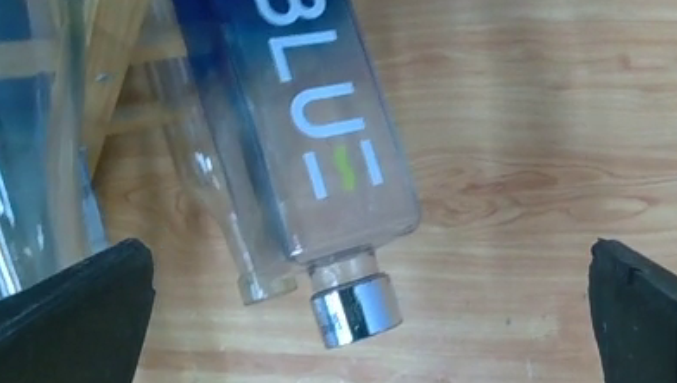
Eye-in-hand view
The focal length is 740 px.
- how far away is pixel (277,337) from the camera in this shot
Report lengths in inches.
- 18.8 in.
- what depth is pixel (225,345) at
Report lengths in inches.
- 19.4 in.
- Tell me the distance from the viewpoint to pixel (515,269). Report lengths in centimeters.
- I'd estimate 42.4 cm.
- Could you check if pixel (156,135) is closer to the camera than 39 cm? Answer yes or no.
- No
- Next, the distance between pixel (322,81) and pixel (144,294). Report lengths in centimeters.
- About 16.3 cm apart.
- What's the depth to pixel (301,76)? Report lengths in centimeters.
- Somewhere near 29.4 cm.
